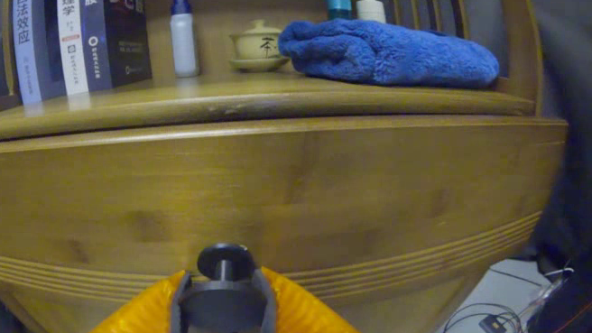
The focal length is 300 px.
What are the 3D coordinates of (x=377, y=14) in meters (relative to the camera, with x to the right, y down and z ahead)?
(0.144, -0.266, 0.395)

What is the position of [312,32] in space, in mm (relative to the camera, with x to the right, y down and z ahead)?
(23, -144, 253)

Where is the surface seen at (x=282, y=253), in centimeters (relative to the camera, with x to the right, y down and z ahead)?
(-0.6, 5.7, 16.4)

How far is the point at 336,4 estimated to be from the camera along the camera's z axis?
1.286 ft

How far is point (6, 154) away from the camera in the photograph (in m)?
0.102

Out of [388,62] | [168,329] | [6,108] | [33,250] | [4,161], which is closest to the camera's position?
[168,329]

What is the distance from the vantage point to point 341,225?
167mm

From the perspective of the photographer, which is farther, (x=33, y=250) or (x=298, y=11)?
(x=298, y=11)

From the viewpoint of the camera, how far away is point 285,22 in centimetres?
45.5

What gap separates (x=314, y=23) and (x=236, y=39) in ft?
0.588

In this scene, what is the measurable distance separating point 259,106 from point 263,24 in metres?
0.295

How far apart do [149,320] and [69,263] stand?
0.097 metres

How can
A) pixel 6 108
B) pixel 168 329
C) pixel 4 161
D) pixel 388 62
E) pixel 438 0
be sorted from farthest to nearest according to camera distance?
pixel 438 0, pixel 6 108, pixel 388 62, pixel 4 161, pixel 168 329

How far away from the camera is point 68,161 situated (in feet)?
0.379

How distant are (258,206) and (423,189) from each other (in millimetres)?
104

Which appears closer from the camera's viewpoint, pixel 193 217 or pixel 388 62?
pixel 193 217

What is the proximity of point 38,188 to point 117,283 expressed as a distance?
8.2 cm

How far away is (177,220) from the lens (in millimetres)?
141

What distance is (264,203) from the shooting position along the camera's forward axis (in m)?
0.149

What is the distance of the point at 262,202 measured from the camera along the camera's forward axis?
0.488 feet

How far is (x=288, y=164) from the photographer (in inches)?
5.71

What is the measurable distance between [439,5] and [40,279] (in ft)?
1.693

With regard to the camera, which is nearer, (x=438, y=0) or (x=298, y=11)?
(x=438, y=0)
